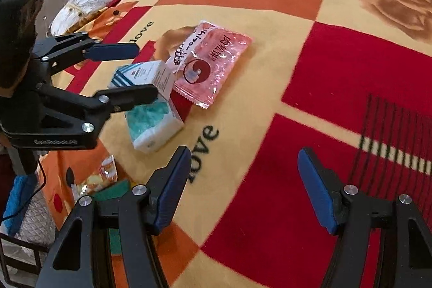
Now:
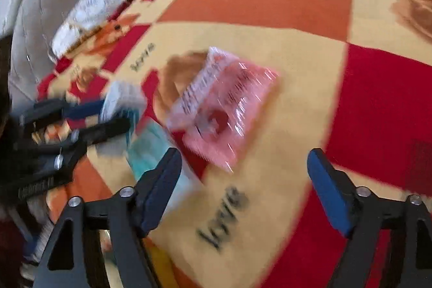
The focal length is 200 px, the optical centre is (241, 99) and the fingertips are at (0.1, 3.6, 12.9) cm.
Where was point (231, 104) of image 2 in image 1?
[213, 59]
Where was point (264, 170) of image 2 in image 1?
[235, 110]
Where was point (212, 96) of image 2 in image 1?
[199, 52]
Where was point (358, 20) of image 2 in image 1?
[328, 5]
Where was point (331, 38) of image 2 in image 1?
[302, 17]
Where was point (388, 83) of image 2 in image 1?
[347, 51]
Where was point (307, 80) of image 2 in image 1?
[276, 46]
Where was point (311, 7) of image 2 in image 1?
out of view
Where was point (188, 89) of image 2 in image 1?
[180, 47]
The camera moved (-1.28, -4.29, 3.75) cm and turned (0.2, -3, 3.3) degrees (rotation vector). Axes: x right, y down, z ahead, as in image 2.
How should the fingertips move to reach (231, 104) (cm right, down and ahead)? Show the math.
In image 1: (213, 59)
Lens distortion: small
Without the rotation = (213, 59) rotated by (-0.2, 3, -3.3) degrees = (221, 61)
Parallax in y = 61 - 104 = -43 px
Pixels from centre = 61 - 99 = -38 px
Depth = (focal length × move down - pixels from centre × move ahead) / parallax = (200 × (-4.29) - (-38) × 3.75) / (-43) = (-858 - (-142.5)) / (-43) = -715.5 / (-43) = 16.6 cm
Right of the camera = (x - centre x) × depth / focal length = (231 - 241) × 16.6 / 200 = -0.8 cm
Down from the camera = (y - centre y) × depth / focal length = (104 - 99) × 16.6 / 200 = 0.4 cm
From the fingertips = (right, down, depth) - fingertips = (-0.8, 0.4, 16.6) - (0.1, 3.6, 12.9) = (-0.9, -3.2, 3.7) cm
Between the fingers? no
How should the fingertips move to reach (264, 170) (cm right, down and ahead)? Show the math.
In image 1: (235, 110)
Lens distortion: small
Without the rotation = (235, 110) rotated by (-0.2, 3, -3.3) degrees = (246, 111)
Parallax in y = 111 - 170 = -59 px
Pixels from centre = 111 - 99 = 12 px
Depth = (focal length × move down - pixels from centre × move ahead) / parallax = (200 × (-4.29) - 12 × 3.75) / (-59) = (-858 - 45) / (-59) = -903 / (-59) = 15.3 cm
Right of the camera ≈ 1.9 cm
Down from the camera ≈ 5.7 cm
From the fingertips = (right, down, depth) - fingertips = (1.9, 5.7, 15.3) - (0.1, 3.6, 12.9) = (1.8, 2.1, 2.4) cm
Between the fingers? no
